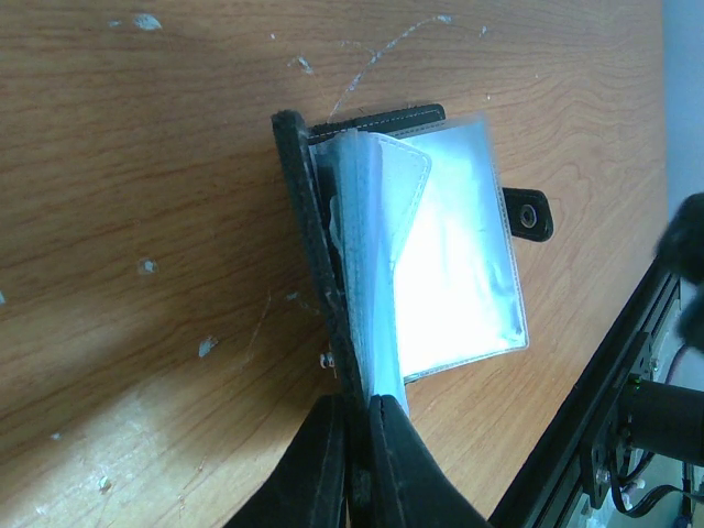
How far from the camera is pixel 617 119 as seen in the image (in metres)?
0.380

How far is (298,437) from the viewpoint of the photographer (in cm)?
7.3

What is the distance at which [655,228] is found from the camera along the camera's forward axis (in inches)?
19.62

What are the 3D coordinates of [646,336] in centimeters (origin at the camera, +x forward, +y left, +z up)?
(43.9, -30.7, -7.3)

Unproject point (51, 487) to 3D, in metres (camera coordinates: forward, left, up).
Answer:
(0.094, 0.066, -0.049)

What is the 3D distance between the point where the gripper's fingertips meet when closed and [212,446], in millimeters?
50

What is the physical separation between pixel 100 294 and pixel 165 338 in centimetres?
1.9

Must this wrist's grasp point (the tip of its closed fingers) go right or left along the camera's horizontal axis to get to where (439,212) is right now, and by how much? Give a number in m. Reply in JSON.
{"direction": "right", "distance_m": 0.030}

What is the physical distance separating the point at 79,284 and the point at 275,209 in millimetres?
57

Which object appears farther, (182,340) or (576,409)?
(576,409)

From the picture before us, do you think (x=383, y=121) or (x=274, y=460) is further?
(x=383, y=121)

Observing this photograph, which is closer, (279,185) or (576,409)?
(279,185)

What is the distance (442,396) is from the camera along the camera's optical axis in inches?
7.95

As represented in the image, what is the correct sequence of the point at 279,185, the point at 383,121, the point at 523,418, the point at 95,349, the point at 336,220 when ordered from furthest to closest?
the point at 523,418 > the point at 383,121 > the point at 279,185 > the point at 95,349 > the point at 336,220

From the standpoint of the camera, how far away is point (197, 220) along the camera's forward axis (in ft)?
0.380

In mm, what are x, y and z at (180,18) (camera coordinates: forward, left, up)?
(110, 43, 64)

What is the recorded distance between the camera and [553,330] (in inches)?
11.60

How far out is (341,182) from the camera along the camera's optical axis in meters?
0.075

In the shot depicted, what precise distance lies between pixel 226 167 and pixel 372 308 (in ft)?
0.216

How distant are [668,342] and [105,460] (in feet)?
2.098

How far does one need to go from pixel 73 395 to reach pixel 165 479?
0.034m

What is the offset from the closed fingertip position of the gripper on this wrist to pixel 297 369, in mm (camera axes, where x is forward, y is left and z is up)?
(46, 18, 1)

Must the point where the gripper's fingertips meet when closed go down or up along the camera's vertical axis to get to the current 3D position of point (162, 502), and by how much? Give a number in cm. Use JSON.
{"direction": "down", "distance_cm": 2.7}

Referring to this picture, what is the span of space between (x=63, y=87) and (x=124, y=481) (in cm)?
9.3

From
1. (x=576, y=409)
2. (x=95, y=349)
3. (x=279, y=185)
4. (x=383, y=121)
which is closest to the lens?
(x=95, y=349)

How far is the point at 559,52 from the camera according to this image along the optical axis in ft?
0.928

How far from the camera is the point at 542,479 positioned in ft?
0.977
